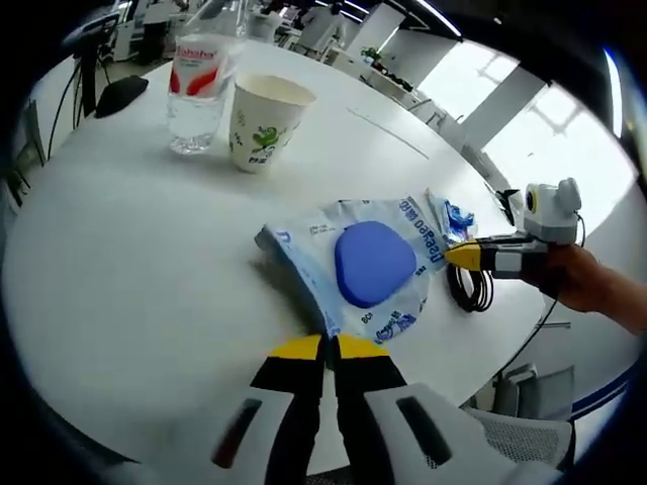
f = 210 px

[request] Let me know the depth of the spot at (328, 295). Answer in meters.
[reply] 0.150m or so.
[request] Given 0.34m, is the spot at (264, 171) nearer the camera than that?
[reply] yes
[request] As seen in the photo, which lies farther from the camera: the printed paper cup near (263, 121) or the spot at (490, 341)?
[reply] The more distant is the spot at (490, 341).
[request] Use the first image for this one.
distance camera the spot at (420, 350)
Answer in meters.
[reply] Estimated at 0.180m.
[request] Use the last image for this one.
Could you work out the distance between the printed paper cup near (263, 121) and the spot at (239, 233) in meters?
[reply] Best guess: 0.089m.
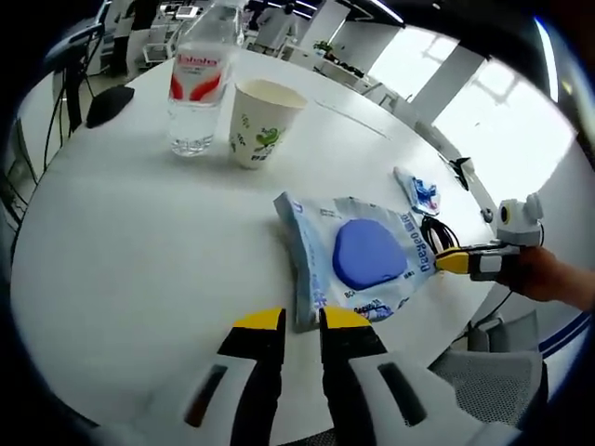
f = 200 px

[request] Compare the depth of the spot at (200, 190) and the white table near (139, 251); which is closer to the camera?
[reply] The white table near (139, 251) is closest.
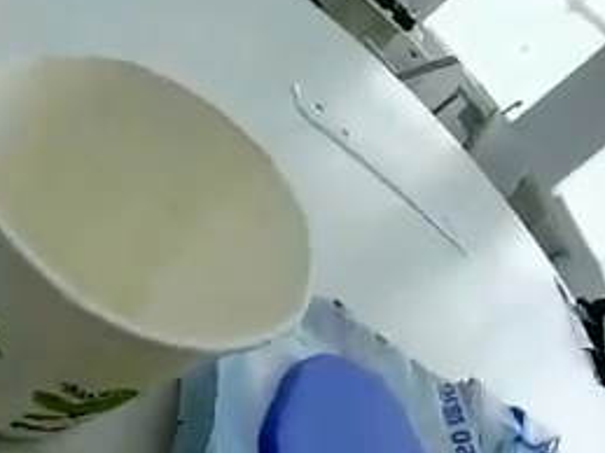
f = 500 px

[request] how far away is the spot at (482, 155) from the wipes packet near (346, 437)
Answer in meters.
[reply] They're about 1.569m apart.
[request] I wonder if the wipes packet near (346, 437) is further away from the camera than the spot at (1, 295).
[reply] yes
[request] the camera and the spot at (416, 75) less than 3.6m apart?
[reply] yes
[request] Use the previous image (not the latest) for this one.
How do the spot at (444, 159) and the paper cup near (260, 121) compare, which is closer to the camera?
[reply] That's the paper cup near (260, 121).
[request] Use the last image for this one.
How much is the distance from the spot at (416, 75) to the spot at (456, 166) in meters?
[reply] Around 1.484m.
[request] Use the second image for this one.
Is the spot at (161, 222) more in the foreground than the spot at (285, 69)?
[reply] yes
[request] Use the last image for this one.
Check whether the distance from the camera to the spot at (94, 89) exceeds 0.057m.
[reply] yes
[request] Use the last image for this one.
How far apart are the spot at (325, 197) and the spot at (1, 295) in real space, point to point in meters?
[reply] Straight line: 0.295m.
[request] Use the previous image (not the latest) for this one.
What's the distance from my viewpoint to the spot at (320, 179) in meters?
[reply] Around 0.245m.
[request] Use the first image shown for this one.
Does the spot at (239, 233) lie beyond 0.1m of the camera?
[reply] yes
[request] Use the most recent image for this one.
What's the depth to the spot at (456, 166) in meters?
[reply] Maybe 0.916m.
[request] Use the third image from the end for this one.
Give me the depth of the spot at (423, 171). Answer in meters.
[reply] 0.444m or so.
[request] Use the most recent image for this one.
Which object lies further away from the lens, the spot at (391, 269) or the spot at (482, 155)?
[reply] The spot at (482, 155) lies farther out.
